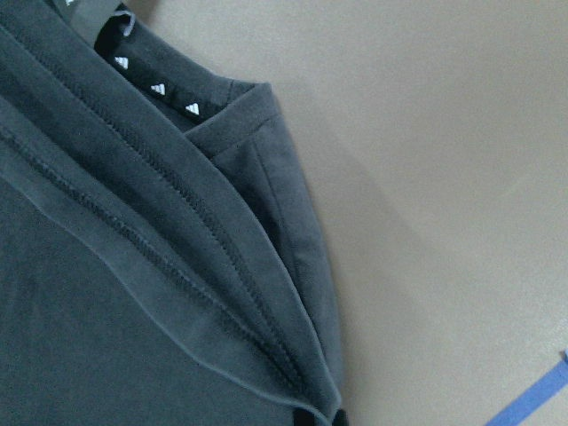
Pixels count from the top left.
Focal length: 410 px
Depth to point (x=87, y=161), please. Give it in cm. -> 19.1 centimetres.
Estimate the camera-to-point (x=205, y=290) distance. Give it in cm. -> 18.5 centimetres.
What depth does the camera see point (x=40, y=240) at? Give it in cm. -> 20.4 centimetres.
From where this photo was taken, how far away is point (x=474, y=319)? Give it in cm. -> 19.5 centimetres.
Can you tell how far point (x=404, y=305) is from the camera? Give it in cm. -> 19.6 centimetres.
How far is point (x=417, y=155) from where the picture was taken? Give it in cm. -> 19.1 centimetres.
